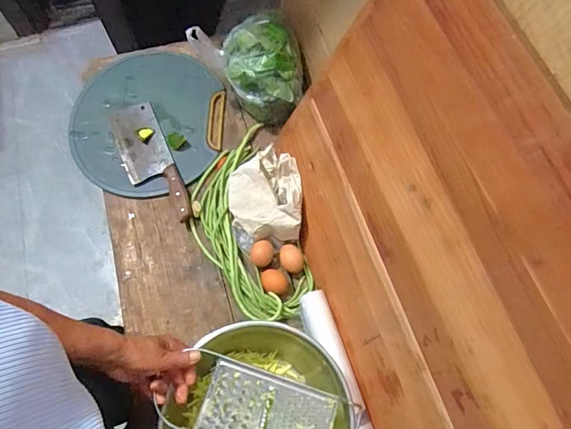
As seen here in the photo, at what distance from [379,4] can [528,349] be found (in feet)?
1.454

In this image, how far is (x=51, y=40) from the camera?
1.651 m

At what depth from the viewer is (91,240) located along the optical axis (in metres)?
1.354

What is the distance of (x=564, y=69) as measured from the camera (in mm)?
383

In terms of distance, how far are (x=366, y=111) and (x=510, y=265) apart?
280 millimetres

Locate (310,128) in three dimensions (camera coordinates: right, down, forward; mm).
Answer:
(43, -150, 721)

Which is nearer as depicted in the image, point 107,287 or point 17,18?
point 107,287

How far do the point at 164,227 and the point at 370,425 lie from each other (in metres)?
0.492

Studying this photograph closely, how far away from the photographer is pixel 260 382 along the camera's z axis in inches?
22.89

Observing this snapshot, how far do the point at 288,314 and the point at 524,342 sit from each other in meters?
0.386

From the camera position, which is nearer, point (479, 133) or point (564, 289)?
point (564, 289)

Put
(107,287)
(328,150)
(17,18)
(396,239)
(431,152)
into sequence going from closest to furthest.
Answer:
1. (431,152)
2. (396,239)
3. (328,150)
4. (107,287)
5. (17,18)

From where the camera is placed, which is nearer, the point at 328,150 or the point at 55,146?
the point at 328,150

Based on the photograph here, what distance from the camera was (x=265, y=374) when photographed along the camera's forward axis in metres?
0.584

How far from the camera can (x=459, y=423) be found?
0.503 m

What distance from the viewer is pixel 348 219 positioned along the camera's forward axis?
2.113 ft

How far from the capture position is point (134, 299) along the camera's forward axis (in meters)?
0.736

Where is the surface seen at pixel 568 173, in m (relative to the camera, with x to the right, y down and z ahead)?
(0.251, -0.037, 0.368)

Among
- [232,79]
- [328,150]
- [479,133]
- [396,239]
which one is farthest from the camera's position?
[232,79]

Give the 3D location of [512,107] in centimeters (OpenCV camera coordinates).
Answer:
(22.6, -10.6, 41.1)

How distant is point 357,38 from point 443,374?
46.0cm

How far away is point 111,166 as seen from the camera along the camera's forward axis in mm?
835

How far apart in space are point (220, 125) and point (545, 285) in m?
0.671
